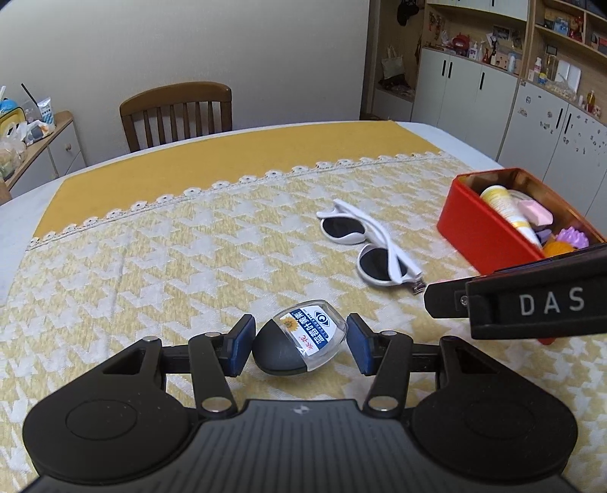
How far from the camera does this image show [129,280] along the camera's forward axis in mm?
218

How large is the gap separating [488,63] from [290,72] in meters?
1.863

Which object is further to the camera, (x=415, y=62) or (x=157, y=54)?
(x=415, y=62)

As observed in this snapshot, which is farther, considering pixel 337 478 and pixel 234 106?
pixel 234 106

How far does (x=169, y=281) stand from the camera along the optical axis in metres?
0.220

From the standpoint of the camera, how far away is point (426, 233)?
0.277 metres

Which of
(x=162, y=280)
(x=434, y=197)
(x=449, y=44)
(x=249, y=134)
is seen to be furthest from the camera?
(x=449, y=44)

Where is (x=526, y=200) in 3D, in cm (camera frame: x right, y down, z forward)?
(30.7, -7.1, 29.2)

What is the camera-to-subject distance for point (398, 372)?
0.075 meters

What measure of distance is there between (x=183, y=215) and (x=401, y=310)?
23.3cm

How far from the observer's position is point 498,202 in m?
0.245

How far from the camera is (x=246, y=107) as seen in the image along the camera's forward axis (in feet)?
3.435

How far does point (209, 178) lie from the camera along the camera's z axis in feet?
1.124

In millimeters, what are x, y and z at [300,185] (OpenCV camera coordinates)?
(0, -80, 332)

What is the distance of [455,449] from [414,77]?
124.78 inches

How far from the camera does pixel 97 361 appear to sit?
159 millimetres

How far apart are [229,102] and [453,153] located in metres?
0.717

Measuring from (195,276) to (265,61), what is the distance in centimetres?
106.4

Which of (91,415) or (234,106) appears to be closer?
(91,415)

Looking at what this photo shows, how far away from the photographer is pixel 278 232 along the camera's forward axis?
27.0 cm

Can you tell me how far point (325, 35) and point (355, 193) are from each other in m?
1.055

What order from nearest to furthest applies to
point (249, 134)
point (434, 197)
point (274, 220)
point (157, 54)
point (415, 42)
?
point (274, 220) → point (434, 197) → point (249, 134) → point (157, 54) → point (415, 42)

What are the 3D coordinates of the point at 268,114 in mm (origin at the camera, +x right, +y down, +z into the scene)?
(-135, -591, 1107)
